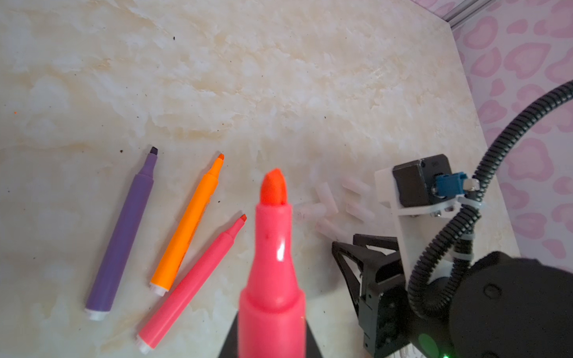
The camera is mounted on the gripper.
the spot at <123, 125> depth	21.4 cm
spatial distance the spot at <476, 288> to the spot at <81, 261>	23.8 cm
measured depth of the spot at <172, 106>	24.2 cm
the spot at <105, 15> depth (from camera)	22.6 cm
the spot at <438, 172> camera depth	20.2 cm
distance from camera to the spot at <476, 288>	12.9 cm
